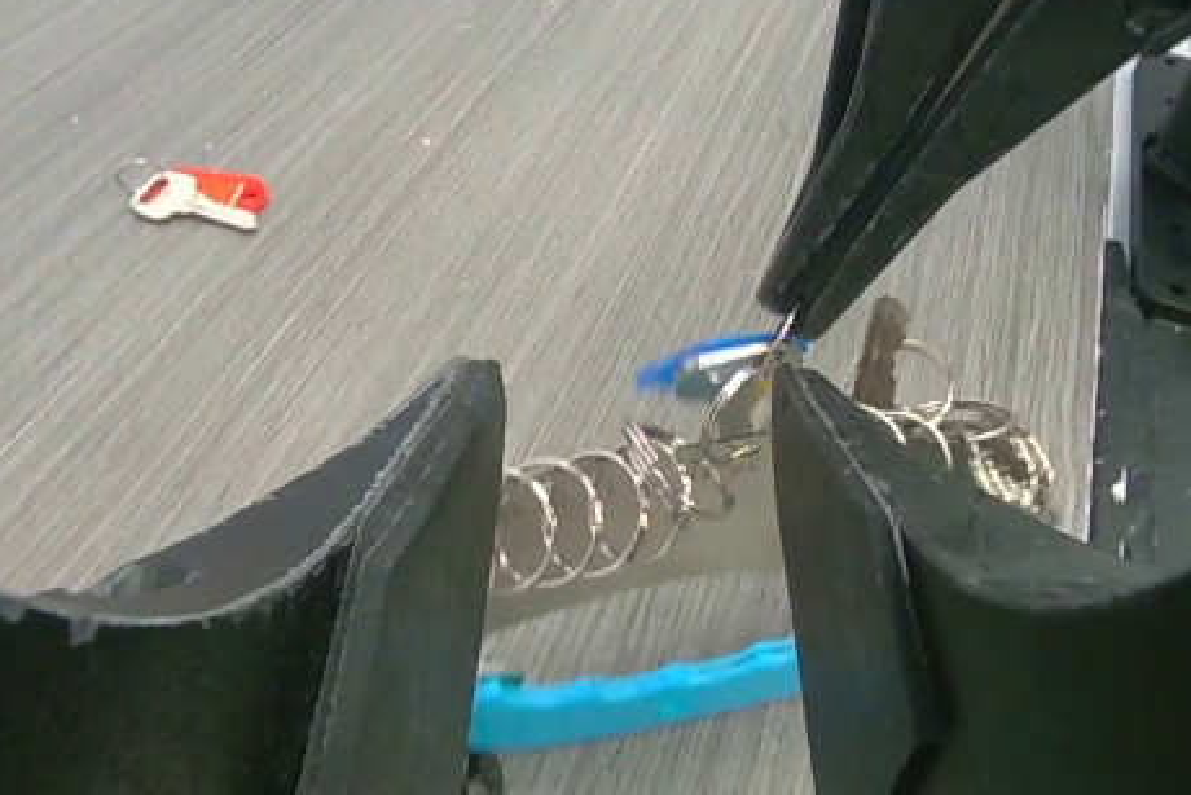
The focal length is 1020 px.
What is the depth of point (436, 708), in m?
0.102
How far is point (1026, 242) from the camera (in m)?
0.425
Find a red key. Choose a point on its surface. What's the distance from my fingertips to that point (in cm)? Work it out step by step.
Where the fingertips would meet: at (636, 386), depth ≈ 14.9 cm
Red key: at (192, 192), depth ≈ 40.3 cm
Forward = object depth - fingertip depth = 40.3 - 14.9 = 25.4 cm
Right of the fingertips ≈ -18.3 cm
Down from the fingertips ≈ -4.6 cm
Distance = sqrt(forward^2 + right^2 + down^2) = sqrt(25.4^2 + (-18.3)^2 + (-4.6)^2) = 31.6 cm
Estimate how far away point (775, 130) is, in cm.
46.8
